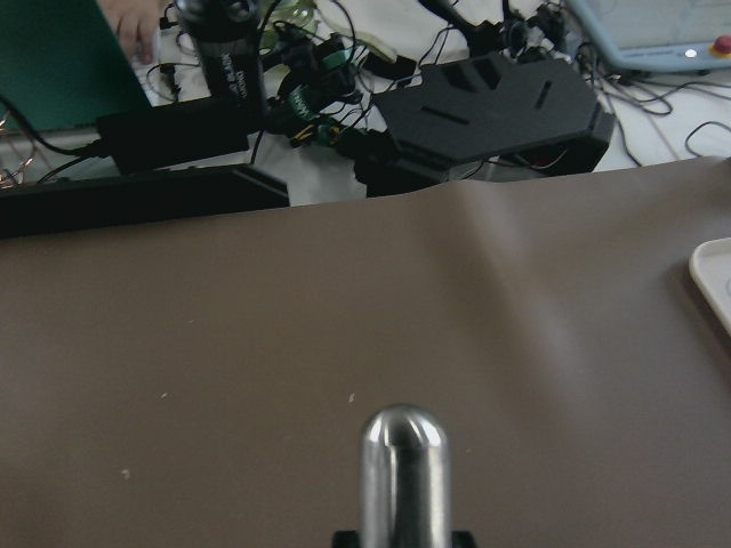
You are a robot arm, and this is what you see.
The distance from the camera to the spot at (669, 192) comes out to 47.7 cm.
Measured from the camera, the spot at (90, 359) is 40.5 cm away.
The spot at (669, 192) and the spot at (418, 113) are 24.2 cm apart.
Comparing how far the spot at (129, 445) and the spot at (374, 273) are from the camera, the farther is the spot at (374, 273).
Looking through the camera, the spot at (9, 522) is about 35.3 cm away.
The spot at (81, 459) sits 37.1 cm from the camera.
